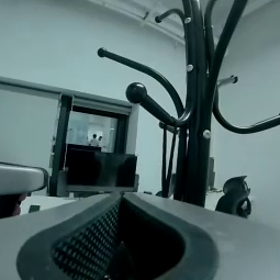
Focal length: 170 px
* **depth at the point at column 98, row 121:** 200 cm
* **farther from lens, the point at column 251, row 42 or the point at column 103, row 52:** the point at column 251, row 42
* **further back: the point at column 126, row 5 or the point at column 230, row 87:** the point at column 230, row 87
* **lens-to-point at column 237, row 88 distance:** 228 cm
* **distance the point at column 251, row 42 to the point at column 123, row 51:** 196 cm
